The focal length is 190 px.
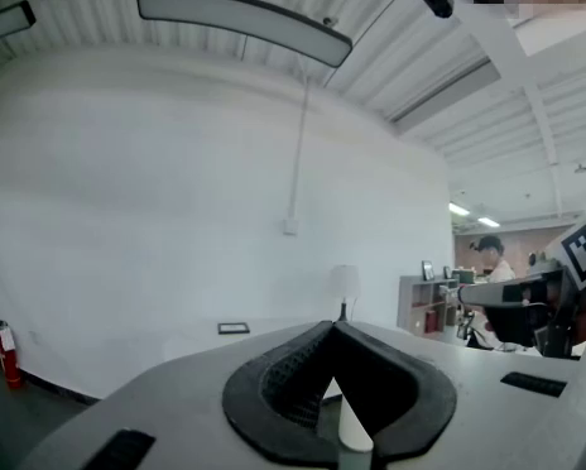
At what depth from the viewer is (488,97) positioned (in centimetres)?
87.5

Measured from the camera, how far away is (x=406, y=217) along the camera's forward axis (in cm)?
153.3

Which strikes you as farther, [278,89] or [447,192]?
[447,192]

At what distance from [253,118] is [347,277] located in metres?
1.199

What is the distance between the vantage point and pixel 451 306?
1526 millimetres

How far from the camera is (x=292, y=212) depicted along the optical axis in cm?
122.9

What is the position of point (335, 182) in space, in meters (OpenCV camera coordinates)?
(0.303, -0.385, 1.340)

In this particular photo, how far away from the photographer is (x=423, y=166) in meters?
1.689

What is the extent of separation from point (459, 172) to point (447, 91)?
1604 millimetres

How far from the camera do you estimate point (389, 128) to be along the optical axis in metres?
1.575

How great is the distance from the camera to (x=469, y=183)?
7.454 ft

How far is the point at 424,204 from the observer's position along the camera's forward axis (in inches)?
64.59

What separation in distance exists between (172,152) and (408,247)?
6.316ft

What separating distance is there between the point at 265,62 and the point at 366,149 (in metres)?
1.106

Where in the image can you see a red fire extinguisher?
[5, 355]

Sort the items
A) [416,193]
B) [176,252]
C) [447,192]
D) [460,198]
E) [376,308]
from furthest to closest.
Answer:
1. [460,198]
2. [447,192]
3. [416,193]
4. [376,308]
5. [176,252]

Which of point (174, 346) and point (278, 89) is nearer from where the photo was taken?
point (174, 346)

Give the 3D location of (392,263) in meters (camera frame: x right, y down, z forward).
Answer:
(0.814, 0.245, 1.443)
